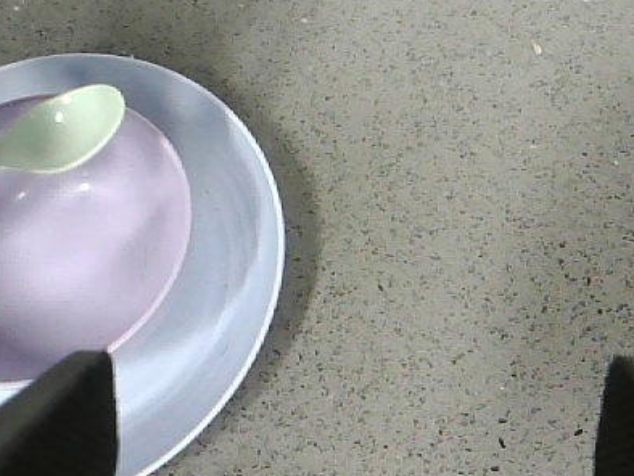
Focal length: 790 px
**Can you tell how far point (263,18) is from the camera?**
0.459 meters

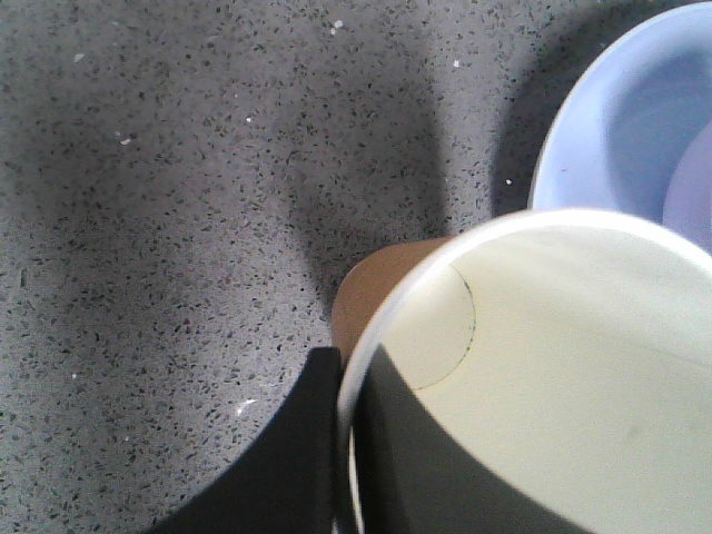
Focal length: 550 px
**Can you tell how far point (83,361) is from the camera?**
0.216 meters

